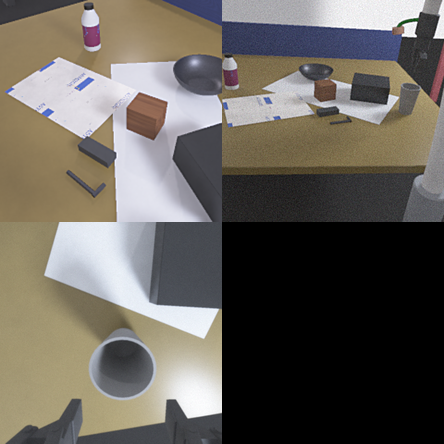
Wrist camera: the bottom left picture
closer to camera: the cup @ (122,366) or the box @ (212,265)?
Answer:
box
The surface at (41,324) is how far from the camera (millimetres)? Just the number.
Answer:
305
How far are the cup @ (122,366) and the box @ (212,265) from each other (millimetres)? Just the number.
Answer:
175
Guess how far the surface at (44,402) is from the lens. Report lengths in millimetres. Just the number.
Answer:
335
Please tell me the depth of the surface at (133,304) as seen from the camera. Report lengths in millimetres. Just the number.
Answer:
284
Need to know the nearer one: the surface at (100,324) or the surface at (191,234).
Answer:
surface at (191,234)
